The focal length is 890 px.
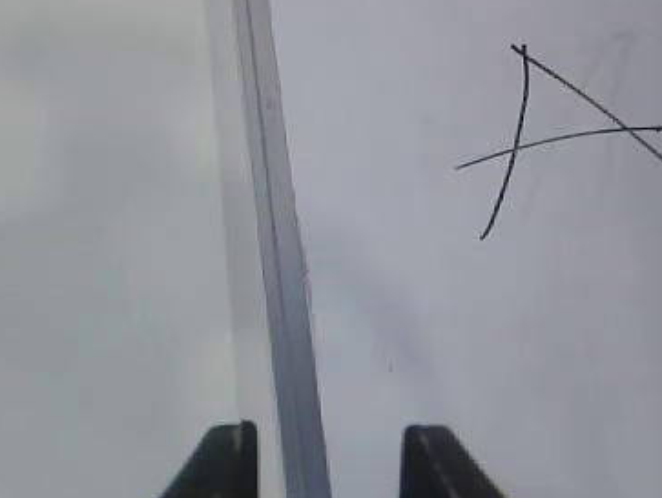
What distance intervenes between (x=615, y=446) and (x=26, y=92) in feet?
0.97

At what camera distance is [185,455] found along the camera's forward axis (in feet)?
1.10

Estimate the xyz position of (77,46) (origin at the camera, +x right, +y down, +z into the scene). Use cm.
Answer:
(-12.0, -9.6, 42.3)

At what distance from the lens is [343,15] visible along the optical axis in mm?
421

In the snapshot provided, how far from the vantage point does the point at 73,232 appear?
0.38 metres

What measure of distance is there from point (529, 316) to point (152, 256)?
0.15 meters

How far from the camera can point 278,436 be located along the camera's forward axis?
33.8 centimetres

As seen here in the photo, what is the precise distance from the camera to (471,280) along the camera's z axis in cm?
36.0

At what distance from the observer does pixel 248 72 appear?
411 millimetres

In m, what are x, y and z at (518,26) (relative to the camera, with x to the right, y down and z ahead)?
(0.086, -0.102, 0.414)

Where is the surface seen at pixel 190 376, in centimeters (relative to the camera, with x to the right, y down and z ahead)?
(-5.5, 5.0, 34.9)

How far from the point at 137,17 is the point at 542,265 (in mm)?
223

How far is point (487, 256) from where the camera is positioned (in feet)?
1.20

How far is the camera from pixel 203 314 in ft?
1.18

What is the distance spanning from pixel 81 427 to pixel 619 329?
0.688 feet

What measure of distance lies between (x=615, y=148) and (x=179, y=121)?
0.19 m

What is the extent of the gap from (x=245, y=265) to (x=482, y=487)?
27.6cm

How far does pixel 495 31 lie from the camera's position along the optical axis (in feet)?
1.36
